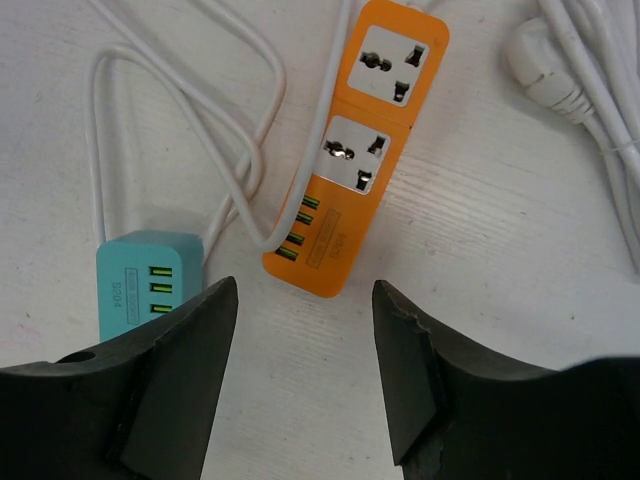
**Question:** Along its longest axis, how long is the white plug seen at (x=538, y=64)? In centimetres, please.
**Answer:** I'd guess 5.7 centimetres.

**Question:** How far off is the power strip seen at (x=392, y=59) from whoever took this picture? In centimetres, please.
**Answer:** Looks like 20.2 centimetres.

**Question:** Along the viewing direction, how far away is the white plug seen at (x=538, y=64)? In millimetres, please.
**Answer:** It's about 193 millimetres away.

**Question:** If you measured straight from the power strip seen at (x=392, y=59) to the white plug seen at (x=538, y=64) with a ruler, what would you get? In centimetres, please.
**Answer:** 7.2 centimetres

